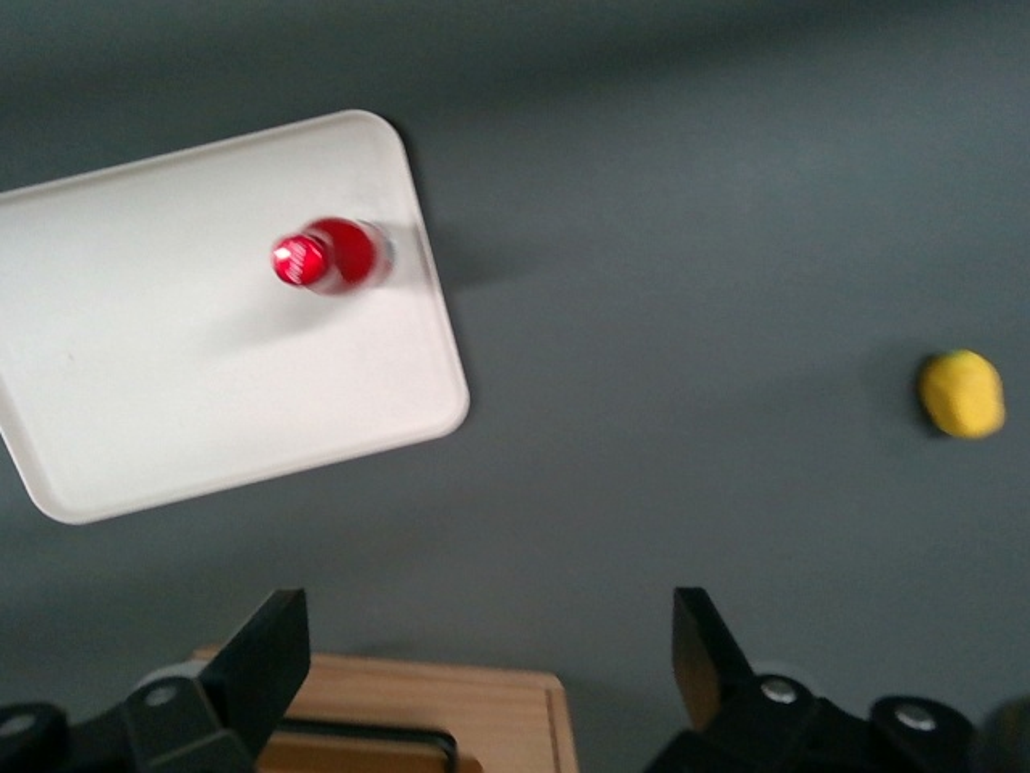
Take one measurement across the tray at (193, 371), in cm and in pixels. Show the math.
Real span: about 26.9 cm
Edge pixels: (171, 155), (251, 481)
Span in pixels = sqrt((251 - 171)^2 + (481 - 155)^2) = 336 px
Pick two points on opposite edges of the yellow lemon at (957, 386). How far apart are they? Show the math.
Real span: about 7.9 cm
Edge pixels: (951, 352), (968, 438)
Span in pixels = sqrt((968 - 951)^2 + (438 - 352)^2) = 88 px
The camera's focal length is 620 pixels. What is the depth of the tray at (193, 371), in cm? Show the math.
Depth = focal length * real span / span in pixels = 620 * 26.9 / 336 = 49.6 cm
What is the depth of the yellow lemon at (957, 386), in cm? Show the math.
Depth = focal length * real span / span in pixels = 620 * 7.9 / 88 = 55.7 cm
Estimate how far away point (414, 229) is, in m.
0.496
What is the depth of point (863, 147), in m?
0.514
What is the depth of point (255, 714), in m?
0.114
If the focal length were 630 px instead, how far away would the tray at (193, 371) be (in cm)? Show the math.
Depth = focal length * real span / span in pixels = 630 * 26.9 / 336 = 50.4 cm
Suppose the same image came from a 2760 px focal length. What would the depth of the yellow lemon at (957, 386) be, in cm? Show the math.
Depth = focal length * real span / span in pixels = 2760 * 7.9 / 88 = 247.8 cm
